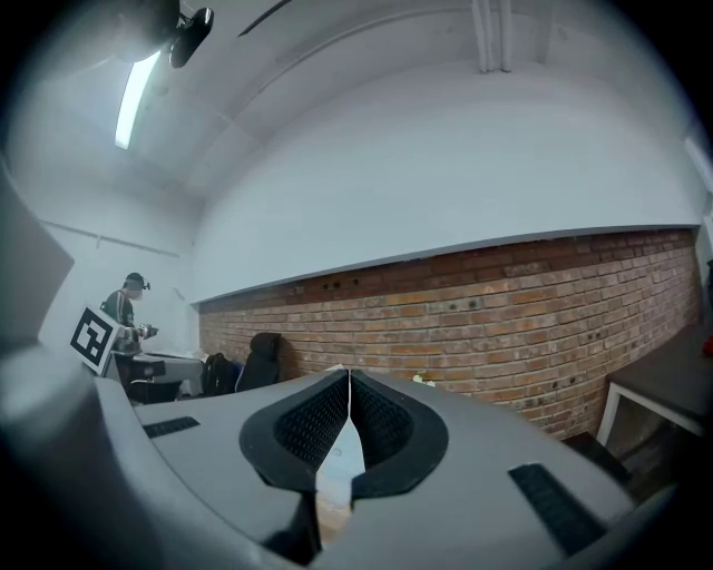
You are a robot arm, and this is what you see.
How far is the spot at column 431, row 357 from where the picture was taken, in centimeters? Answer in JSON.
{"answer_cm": 67.0}

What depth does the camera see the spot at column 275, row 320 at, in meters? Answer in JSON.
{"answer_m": 1.110}

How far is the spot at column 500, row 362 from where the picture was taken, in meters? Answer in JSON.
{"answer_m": 0.538}

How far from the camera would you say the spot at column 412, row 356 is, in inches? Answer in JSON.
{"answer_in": 27.8}

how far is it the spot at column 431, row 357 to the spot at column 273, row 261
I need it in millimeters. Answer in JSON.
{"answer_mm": 1015}

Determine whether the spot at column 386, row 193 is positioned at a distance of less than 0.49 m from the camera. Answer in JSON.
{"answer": false}

